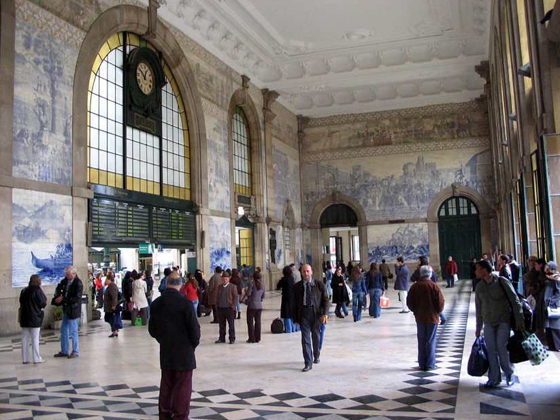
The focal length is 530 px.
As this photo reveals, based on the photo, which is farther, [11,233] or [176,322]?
[11,233]

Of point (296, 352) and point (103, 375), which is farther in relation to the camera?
point (296, 352)

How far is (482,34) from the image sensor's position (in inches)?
882

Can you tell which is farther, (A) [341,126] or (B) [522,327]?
(A) [341,126]

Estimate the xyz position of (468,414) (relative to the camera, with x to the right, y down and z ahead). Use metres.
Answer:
(1.83, 1.99, 5.18)

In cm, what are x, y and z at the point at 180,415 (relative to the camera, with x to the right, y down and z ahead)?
(-96, 199, 518)

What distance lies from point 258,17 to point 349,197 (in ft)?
43.1

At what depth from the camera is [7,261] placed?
1158cm

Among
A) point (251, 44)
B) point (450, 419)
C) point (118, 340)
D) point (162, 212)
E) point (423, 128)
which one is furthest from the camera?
point (423, 128)

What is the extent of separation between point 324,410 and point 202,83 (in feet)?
56.7

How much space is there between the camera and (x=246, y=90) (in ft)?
81.8

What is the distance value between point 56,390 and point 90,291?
770 cm

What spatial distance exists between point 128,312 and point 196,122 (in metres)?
9.03

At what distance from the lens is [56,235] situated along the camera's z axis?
42.6 ft

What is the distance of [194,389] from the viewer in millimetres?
6671

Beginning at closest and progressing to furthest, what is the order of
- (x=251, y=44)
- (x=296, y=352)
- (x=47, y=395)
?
(x=47, y=395)
(x=296, y=352)
(x=251, y=44)

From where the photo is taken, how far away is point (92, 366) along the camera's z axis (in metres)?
8.26

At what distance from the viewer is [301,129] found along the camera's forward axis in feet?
105

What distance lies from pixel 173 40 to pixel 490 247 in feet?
65.9

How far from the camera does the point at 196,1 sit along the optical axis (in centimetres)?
1894

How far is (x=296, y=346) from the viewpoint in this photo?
9657mm

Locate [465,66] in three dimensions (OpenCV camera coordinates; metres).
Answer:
(8.88, -6.86, 25.52)

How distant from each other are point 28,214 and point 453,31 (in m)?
18.6
